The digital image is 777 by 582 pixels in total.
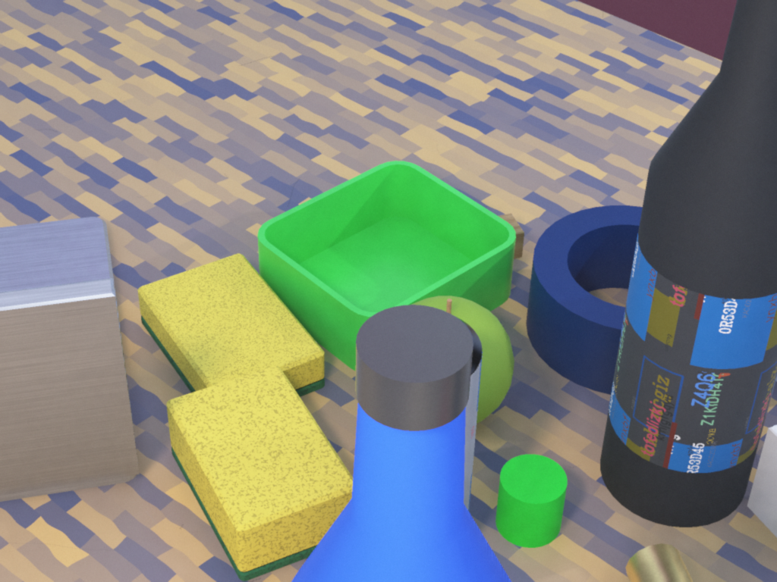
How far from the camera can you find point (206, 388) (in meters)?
0.72

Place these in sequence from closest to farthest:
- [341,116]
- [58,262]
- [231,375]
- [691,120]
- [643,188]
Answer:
1. [691,120]
2. [231,375]
3. [58,262]
4. [643,188]
5. [341,116]

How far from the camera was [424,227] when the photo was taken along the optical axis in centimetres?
89.1

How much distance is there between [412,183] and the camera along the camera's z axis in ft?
2.89

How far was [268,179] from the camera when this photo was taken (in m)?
0.93

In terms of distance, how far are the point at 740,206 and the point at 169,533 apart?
1.046ft

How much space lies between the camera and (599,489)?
728 millimetres

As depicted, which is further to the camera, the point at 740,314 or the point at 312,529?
the point at 312,529

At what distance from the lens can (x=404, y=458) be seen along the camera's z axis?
36.8 cm

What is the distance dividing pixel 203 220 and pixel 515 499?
0.32 meters

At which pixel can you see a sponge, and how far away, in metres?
[228,327], 0.779 metres

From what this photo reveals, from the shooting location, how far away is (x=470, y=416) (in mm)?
622

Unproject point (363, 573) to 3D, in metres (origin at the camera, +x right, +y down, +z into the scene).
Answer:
(-0.007, 0.079, 0.396)

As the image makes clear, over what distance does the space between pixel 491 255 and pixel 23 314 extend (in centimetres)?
33.1

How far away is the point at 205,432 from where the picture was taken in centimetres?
70.0

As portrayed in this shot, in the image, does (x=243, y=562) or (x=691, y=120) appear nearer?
(x=691, y=120)

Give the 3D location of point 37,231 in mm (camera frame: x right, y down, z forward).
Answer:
(-215, -37, 867)

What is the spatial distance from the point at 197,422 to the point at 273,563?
0.08 metres
